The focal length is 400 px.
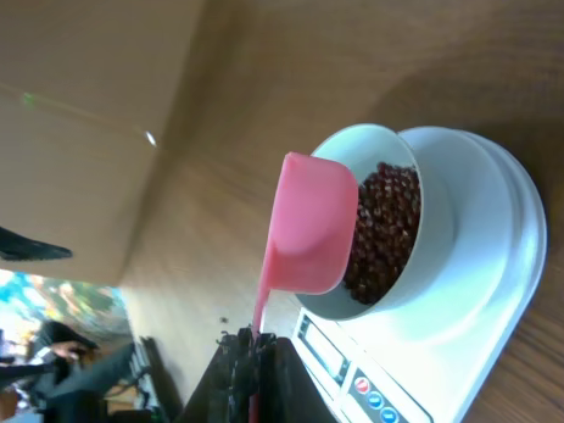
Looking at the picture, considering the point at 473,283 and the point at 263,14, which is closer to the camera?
the point at 473,283

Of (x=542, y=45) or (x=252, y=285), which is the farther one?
(x=252, y=285)

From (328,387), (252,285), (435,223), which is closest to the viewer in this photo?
(435,223)

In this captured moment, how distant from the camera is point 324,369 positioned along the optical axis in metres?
0.320

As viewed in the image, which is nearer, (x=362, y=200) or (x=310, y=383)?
(x=310, y=383)

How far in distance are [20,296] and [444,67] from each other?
2867 mm

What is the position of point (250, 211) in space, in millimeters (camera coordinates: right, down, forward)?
(-42, 0, 514)

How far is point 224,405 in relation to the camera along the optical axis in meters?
0.063

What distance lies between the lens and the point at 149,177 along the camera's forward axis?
987mm

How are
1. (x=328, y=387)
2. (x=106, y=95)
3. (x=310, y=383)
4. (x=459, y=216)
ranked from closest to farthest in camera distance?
(x=310, y=383)
(x=459, y=216)
(x=328, y=387)
(x=106, y=95)

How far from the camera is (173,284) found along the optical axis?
2.253 ft

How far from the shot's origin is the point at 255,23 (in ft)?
2.115

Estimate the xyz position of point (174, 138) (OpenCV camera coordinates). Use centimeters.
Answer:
(-24.2, -16.4, 88.0)

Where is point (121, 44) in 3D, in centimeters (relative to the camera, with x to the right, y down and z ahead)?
(-36.2, -37.6, 87.0)

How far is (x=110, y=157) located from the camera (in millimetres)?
933

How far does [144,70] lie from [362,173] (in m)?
0.786

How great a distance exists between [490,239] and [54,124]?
3.017ft

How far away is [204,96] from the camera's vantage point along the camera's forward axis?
2.535ft

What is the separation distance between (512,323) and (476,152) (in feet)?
0.314

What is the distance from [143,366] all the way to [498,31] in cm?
66.2

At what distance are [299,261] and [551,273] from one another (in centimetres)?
18.2

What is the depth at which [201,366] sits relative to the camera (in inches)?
20.93

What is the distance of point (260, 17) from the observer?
2.089 feet
